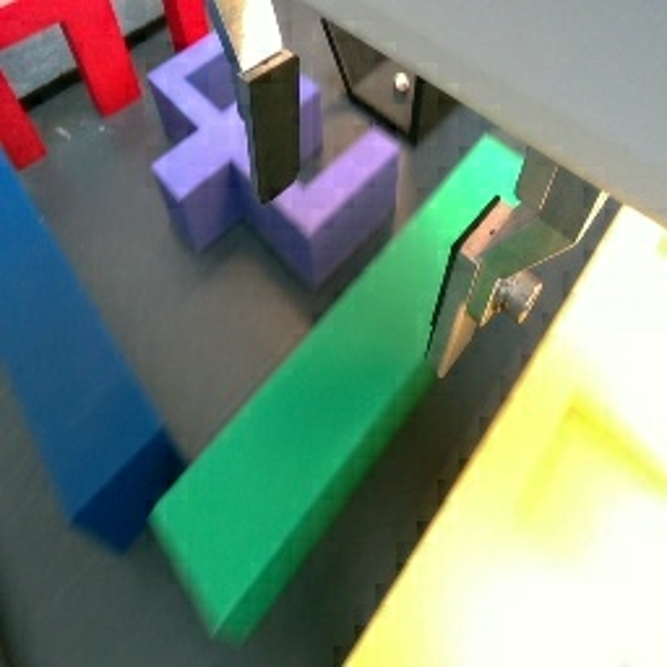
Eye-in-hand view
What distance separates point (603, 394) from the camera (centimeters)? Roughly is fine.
13 cm

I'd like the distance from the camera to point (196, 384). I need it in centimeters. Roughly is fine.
20 cm

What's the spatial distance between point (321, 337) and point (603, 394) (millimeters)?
95 mm

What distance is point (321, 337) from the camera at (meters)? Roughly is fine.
0.16 m

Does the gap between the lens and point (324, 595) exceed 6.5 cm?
yes

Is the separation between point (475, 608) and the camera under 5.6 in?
yes

